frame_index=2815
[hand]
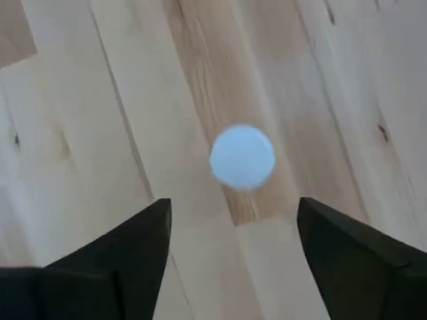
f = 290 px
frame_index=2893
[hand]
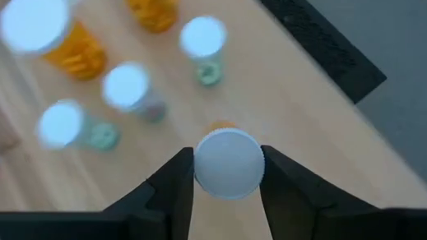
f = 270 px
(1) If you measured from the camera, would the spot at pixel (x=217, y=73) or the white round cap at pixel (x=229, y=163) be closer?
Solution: The closer one is the white round cap at pixel (x=229, y=163).
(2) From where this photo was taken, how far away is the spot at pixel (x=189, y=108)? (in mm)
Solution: 211 millimeters.
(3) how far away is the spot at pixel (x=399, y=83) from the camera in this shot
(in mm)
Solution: Estimated at 1040 millimeters.
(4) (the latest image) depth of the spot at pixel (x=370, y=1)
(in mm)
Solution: The camera is 1149 millimeters from the spot at pixel (x=370, y=1).
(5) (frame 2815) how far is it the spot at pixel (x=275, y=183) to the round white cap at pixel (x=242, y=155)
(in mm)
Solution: Somewhere around 67 millimeters.
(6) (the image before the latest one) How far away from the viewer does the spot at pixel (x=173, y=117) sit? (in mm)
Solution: Maybe 181 millimeters.
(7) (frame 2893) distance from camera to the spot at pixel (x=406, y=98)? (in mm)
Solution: Close to 1027 millimeters.
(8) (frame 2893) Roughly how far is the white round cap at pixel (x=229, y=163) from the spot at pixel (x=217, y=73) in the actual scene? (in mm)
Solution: Just about 122 millimeters.
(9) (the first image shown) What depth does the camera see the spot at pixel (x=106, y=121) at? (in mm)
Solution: It's roughly 185 millimeters from the lens.
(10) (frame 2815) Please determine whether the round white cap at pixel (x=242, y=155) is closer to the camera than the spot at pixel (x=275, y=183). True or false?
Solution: true
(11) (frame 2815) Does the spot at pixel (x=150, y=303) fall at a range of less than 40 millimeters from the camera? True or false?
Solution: false
